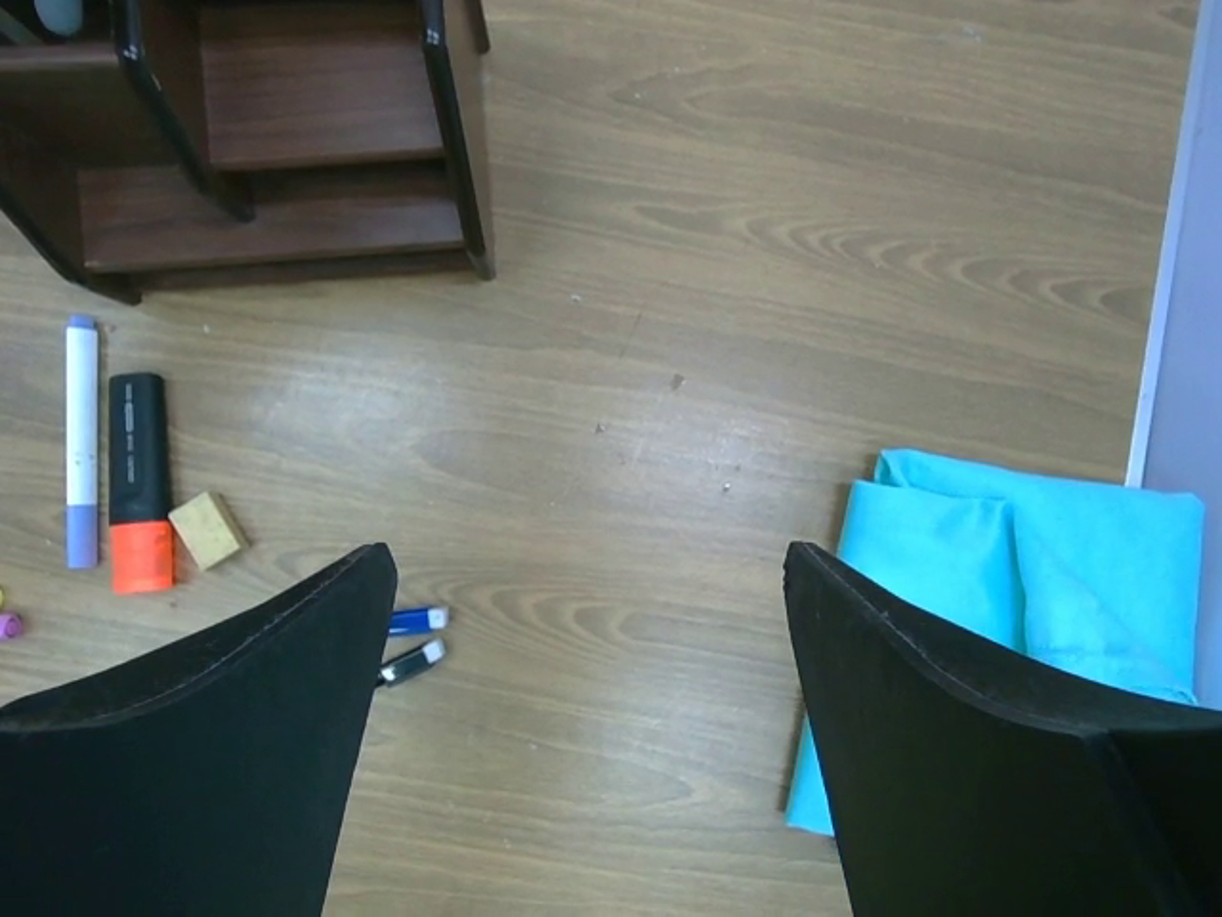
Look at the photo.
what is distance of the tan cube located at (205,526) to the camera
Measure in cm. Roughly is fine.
36 centimetres.
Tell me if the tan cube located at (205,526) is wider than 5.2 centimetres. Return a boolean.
False
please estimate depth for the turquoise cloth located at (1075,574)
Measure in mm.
361 millimetres.
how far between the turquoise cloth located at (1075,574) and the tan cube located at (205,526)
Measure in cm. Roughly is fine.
42 centimetres.
